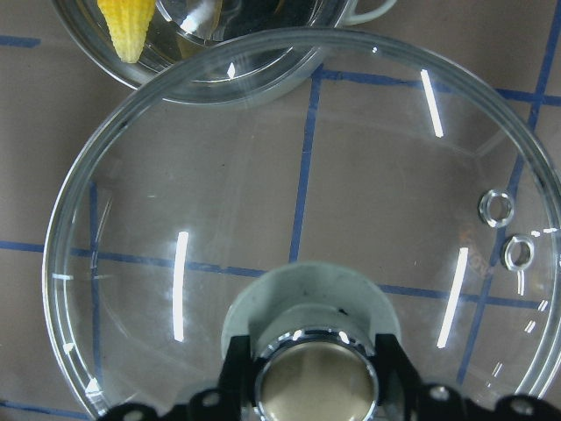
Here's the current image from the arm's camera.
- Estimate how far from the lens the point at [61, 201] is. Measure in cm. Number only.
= 19.4
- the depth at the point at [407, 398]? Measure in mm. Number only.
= 116
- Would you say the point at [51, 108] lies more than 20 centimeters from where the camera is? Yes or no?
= Yes.
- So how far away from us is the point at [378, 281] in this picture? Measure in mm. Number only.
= 495
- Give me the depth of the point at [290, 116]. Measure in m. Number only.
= 0.447
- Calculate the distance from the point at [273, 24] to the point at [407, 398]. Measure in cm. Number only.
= 37.1
